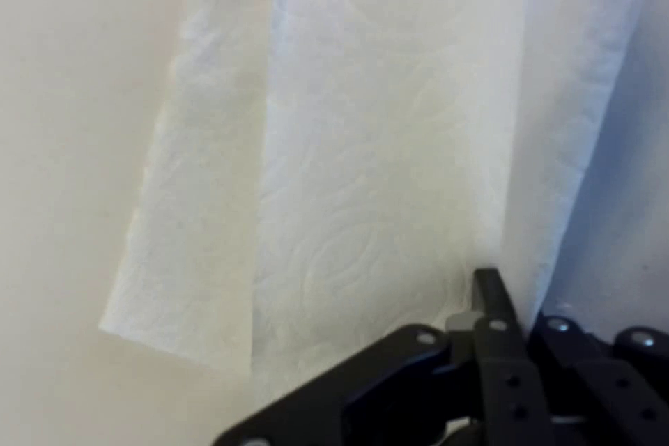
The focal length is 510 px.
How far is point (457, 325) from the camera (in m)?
0.14
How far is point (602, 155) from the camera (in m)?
0.15
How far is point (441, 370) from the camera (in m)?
0.12
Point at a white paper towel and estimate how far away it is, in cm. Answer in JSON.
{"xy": [375, 206], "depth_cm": 16.9}
